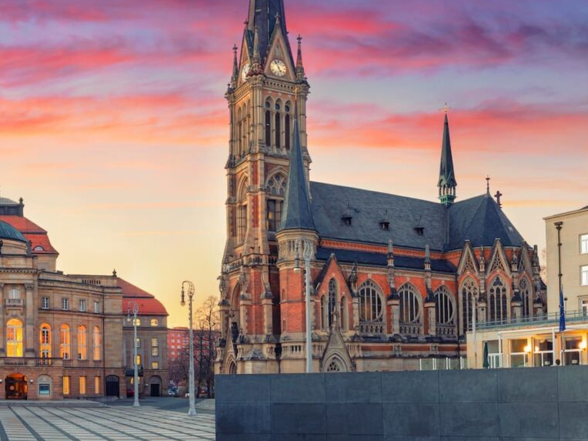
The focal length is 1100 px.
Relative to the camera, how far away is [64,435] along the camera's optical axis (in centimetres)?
4160

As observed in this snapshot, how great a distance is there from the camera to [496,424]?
65.3ft

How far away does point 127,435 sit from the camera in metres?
41.8

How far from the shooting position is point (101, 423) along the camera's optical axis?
5357cm

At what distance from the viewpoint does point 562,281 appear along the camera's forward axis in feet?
269

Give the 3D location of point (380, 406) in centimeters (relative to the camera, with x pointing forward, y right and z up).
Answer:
(2101, 149, -341)

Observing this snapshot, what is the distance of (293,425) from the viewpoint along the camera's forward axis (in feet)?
70.1

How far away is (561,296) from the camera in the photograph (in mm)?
64414

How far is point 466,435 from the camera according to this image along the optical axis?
20.2 m

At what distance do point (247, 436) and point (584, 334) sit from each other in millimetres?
45786

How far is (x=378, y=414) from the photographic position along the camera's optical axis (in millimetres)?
21005

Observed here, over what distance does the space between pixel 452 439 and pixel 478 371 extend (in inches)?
51.4

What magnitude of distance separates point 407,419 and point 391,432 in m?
0.38

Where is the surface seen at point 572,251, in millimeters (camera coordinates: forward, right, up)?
(81923, 18548, -2122)

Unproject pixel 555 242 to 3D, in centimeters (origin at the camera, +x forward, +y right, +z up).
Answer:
(8349, 1779, -152)
